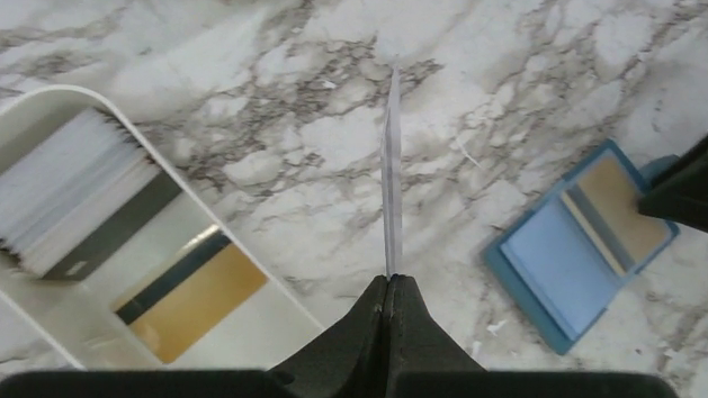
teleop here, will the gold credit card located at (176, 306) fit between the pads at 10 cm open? Yes
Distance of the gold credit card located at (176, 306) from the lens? 32.1 cm
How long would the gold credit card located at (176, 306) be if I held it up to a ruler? 8.4 cm
